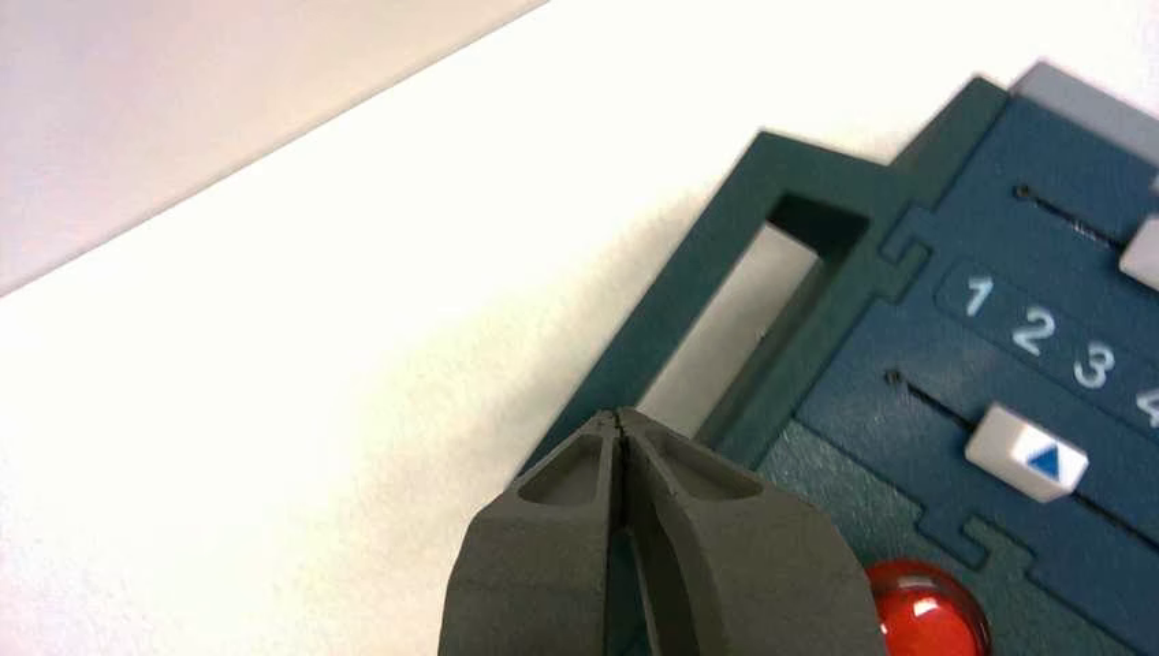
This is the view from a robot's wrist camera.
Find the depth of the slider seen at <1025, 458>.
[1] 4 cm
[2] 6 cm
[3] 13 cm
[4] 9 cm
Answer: [3] 13 cm
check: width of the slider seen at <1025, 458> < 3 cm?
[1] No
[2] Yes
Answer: [2] Yes
